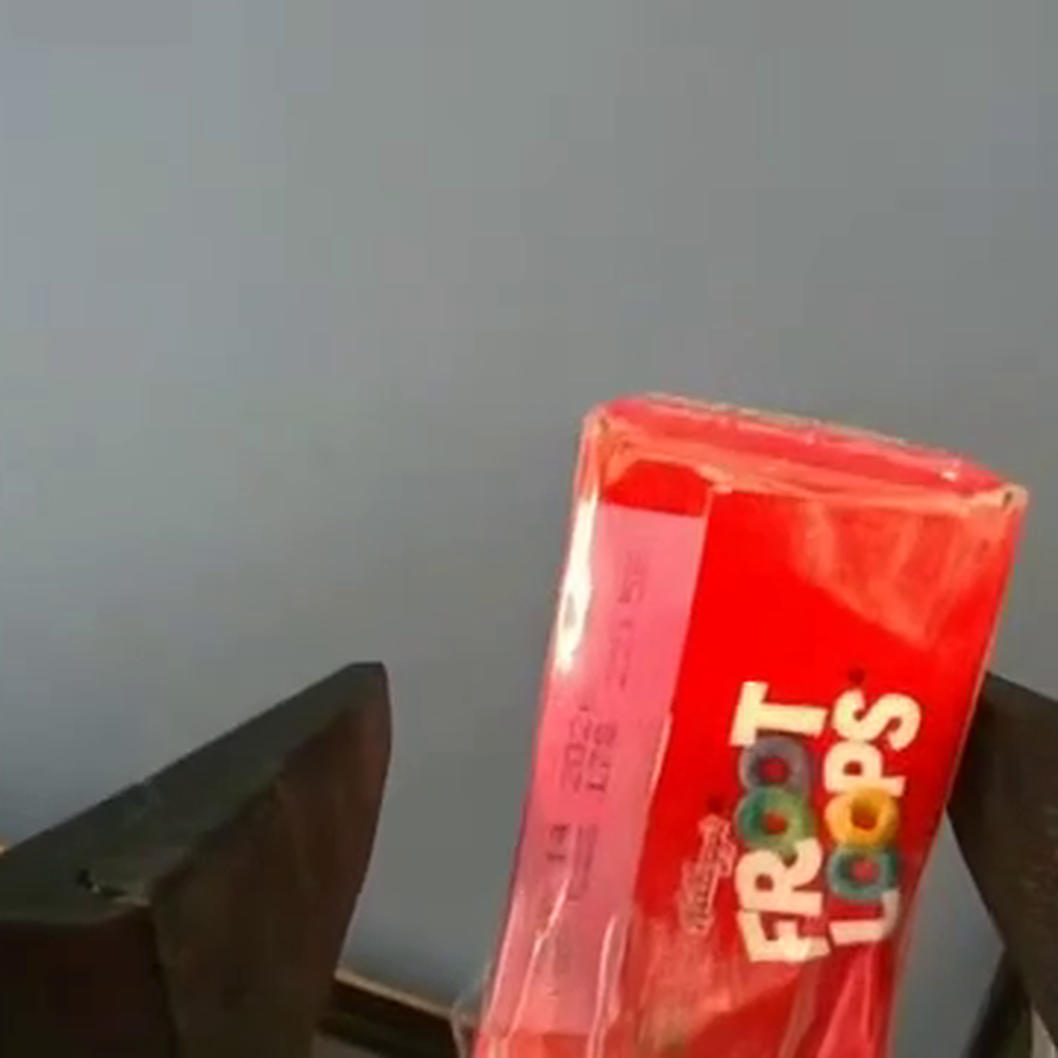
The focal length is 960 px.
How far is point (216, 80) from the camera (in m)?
0.196
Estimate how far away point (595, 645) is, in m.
0.089
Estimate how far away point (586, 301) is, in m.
0.201
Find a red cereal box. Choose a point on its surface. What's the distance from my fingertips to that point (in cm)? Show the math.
Where the fingertips would meet: at (664, 704), depth ≈ 11.0 cm
Red cereal box: at (786, 574), depth ≈ 8.7 cm
Forward = object depth - fingertip depth = 8.7 - 11.0 = -2.3 cm
Right of the fingertips ≈ 0.9 cm
Down from the fingertips ≈ -1.6 cm
Straight-line distance = √(forward² + right² + down²) = √((-2.3)² + 0.9² + (-1.6)²) = 2.9 cm
